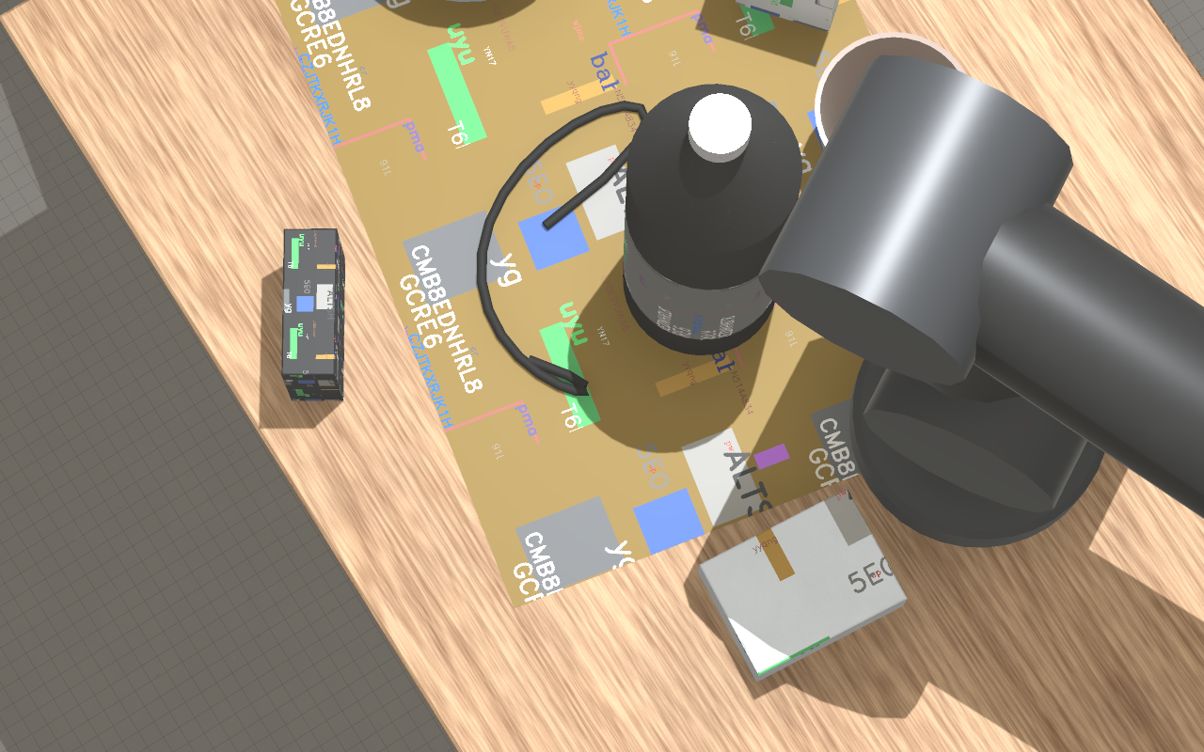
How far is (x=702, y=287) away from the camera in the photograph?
1836mm

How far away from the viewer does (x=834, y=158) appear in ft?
5.427

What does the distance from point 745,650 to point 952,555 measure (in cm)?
13.3

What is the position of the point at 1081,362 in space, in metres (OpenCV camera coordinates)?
(0.221, -0.006, 1.633)

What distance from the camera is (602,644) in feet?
6.422

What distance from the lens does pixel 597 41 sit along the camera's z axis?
2.032 m

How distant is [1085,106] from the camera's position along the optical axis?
202.4 centimetres

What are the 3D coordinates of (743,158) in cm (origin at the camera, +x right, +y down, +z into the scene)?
(6.9, -10.6, 172.0)

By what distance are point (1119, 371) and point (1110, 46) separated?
0.446m

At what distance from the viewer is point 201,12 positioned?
6.676 ft

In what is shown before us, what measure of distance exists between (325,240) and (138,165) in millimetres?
146

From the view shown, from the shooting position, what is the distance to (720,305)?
6.152 feet

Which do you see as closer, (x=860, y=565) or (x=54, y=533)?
(x=860, y=565)

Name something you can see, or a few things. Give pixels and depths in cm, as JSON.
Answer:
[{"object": "box", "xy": [801, 585], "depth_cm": 193.5}]

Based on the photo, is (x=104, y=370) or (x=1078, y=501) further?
(x=104, y=370)

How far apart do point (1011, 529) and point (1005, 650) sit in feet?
0.231

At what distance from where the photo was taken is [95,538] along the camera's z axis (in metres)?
2.762

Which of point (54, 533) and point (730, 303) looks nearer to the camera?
point (730, 303)
